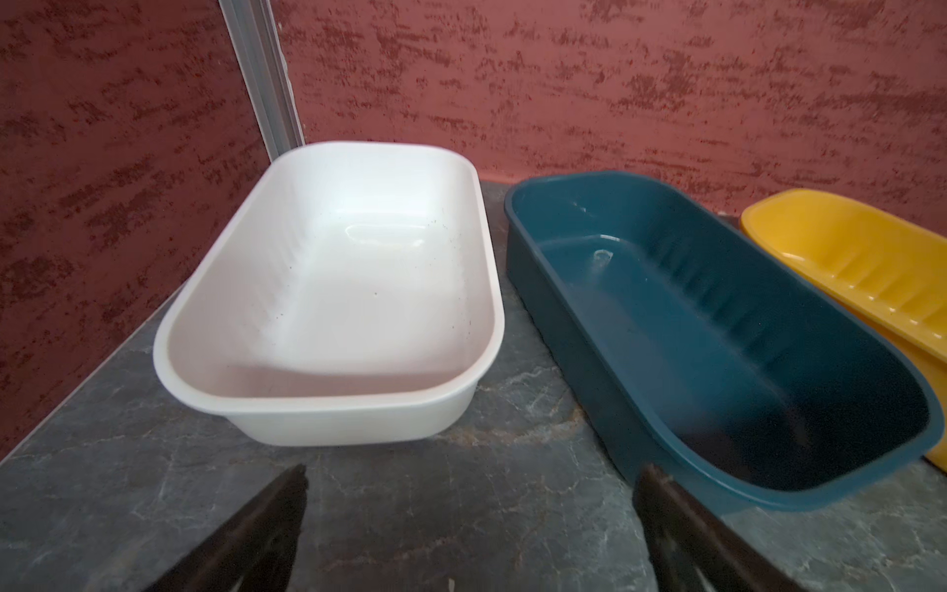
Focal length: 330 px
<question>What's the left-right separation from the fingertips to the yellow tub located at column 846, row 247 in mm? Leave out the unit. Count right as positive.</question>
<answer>+355</answer>
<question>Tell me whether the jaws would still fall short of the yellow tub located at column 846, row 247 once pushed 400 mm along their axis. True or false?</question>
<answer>false</answer>
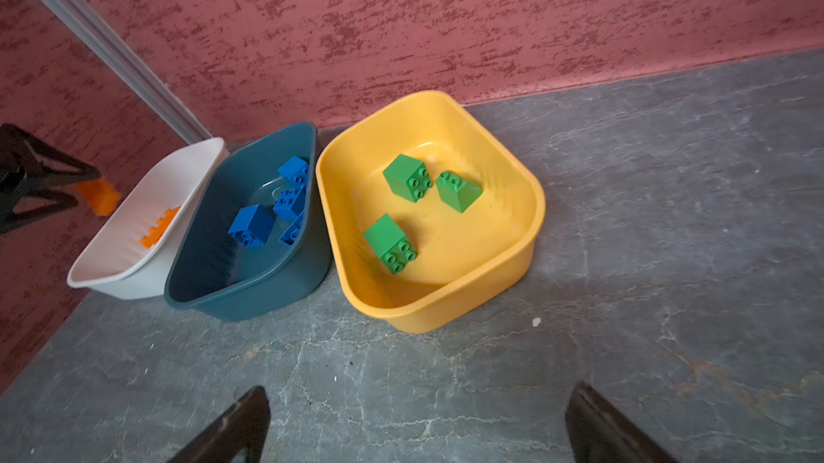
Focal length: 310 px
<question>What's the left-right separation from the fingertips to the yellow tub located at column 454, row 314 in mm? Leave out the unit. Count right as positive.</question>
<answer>+34</answer>
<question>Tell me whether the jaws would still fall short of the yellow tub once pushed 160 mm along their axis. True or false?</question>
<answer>false</answer>
